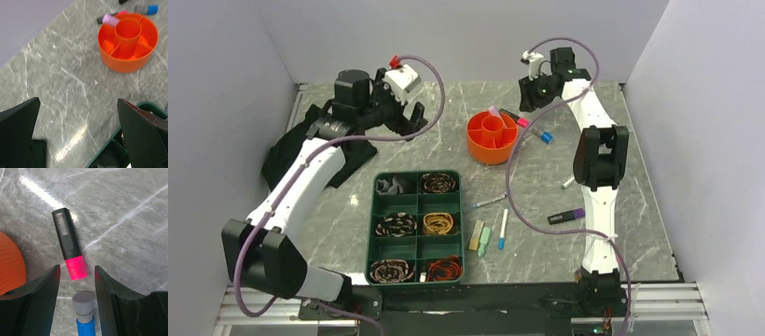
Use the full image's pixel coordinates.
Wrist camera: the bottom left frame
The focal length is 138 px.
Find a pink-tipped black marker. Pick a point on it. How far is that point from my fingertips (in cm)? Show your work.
Where the fingertips would meet: pixel (76, 268), depth ≈ 14.9 cm
Pink-tipped black marker: pixel (67, 243), depth ≈ 19.8 cm
Forward = object depth − fingertip depth = 19.8 − 14.9 = 4.9 cm
Right of the fingertips ≈ -1.4 cm
Down from the fingertips ≈ -3.0 cm
Straight-line distance = √(forward² + right² + down²) = √(4.9² + (-1.4)² + (-3.0)²) = 5.9 cm
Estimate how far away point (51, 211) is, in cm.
21.0
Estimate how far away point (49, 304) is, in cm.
10.5
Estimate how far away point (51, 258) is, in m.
0.220
